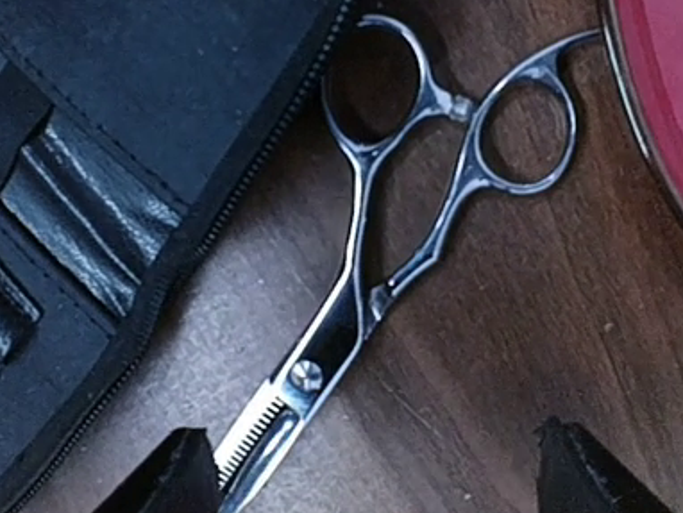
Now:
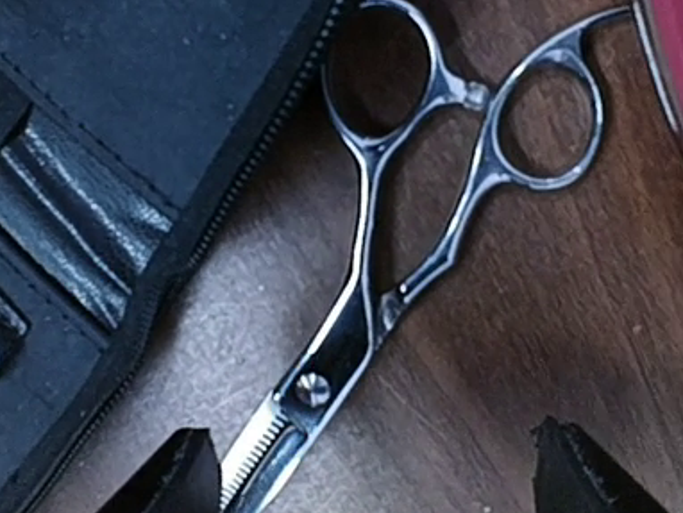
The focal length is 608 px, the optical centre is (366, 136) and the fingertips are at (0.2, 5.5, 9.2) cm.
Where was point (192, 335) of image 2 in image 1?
[195, 324]
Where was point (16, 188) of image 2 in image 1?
[35, 184]
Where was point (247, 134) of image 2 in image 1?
[254, 137]
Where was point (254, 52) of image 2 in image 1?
[262, 64]
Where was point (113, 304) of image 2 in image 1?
[123, 294]
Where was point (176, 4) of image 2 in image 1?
[192, 18]
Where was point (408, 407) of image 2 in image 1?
[395, 395]
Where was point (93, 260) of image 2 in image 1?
[106, 252]
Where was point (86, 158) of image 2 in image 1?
[103, 157]
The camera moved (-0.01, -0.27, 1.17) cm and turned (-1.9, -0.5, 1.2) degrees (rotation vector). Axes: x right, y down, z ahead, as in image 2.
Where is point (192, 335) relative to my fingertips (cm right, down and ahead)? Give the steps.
Match in image 1: (195, 324)
Lens distortion: large, but it has little effect on this depth
With the camera's turn undone = (195, 324) rotated by (1.9, 0.5, -1.2) degrees = (206, 305)
Shift in y = 305 - 335 = -30 px
Pixels from centre = 305 - 136 = 169 px
Depth = (focal length · move down - pixels from centre · move ahead) / shift = (608 · (-0.27) - 169 · 1.17) / (-30) = (-164.16 - 197.73) / (-30) = -361.89 / (-30) = 12.1 cm
Right of the camera ≈ -3.7 cm
Down from the camera ≈ 4.2 cm
Offset = (right, down, depth) - fingertips = (-3.7, 4.2, 12.1) - (0.2, 5.5, 9.2) = (-3.9, -1.3, 2.9) cm
Between the fingers? no
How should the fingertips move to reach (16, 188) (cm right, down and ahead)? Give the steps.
Match in image 1: (35, 184)
Lens distortion: too large to triangulate
Estimated depth ≈ 11.7 cm
Right of the camera ≈ -7.6 cm
Down from the camera ≈ 1.1 cm
Offset = (right, down, depth) - fingertips = (-7.6, 1.1, 11.7) - (0.2, 5.5, 9.2) = (-7.8, -4.4, 2.5) cm
Between the fingers? no
